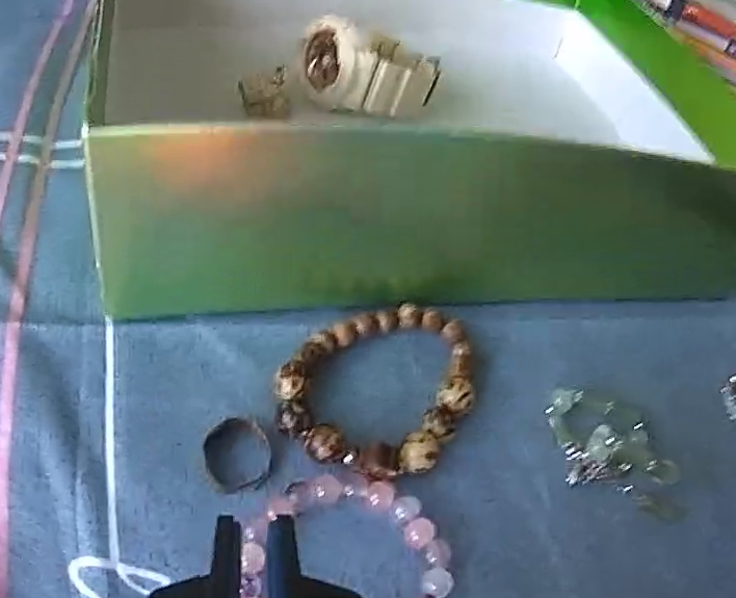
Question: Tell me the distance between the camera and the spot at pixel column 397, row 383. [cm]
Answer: 19.8

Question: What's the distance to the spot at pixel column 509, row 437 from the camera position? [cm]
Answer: 19.6

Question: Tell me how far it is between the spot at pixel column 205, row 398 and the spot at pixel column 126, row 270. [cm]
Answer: 4.3

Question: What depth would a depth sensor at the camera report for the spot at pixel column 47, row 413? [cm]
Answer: 16.2

